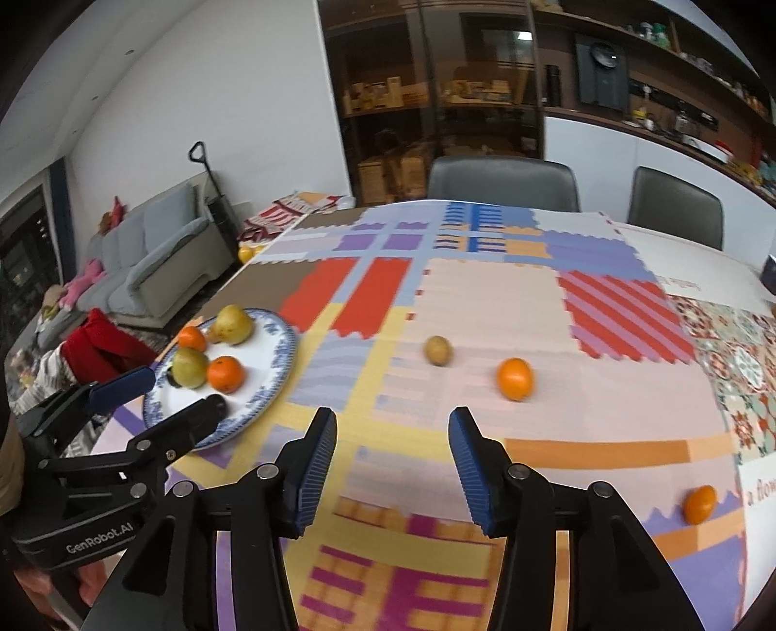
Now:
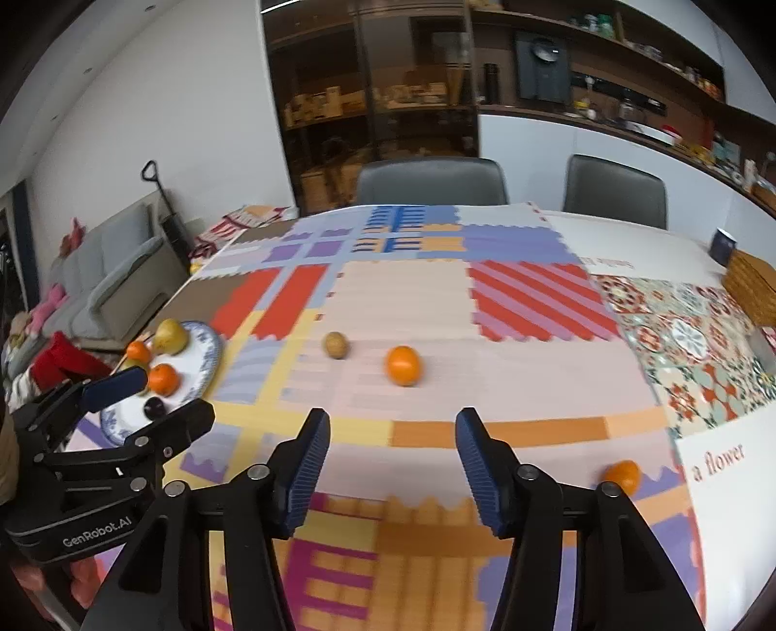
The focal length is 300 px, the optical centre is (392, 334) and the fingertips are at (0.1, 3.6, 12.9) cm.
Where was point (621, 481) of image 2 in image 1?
[703, 503]
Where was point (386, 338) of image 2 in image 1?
[489, 347]
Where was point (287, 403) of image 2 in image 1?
[385, 413]
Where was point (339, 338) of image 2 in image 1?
[443, 343]
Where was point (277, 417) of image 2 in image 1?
[374, 428]
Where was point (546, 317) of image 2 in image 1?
[635, 335]
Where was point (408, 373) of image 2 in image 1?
[521, 387]
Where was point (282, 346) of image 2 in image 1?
[370, 346]
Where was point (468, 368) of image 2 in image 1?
[573, 385]
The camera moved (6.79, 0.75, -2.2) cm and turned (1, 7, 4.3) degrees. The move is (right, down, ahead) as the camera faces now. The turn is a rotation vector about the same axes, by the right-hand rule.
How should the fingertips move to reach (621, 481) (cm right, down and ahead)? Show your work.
Same point in image 1: (703, 503)
Lens distortion: too large to triangulate
Depth ~ 15.0 cm
Right of the camera ~ 16.6 cm
Down from the camera ~ 10.7 cm
Offset = (right, down, depth) - fingertips = (16.6, 10.7, 15.0) - (0.1, 3.6, 12.9) = (16.5, 7.1, 2.1) cm
Between the fingers? no
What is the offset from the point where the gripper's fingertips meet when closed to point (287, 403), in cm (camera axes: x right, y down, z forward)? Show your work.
Same point in image 1: (385, 413)
Lens distortion: too large to triangulate
Depth ~ 26.8 cm
Right of the camera ~ -10.0 cm
Down from the camera ~ 6.5 cm
Offset = (right, down, depth) - fingertips = (-10.0, 6.5, 26.8) - (0.1, 3.6, 12.9) = (-10.1, 2.9, 13.9) cm
Between the fingers? no
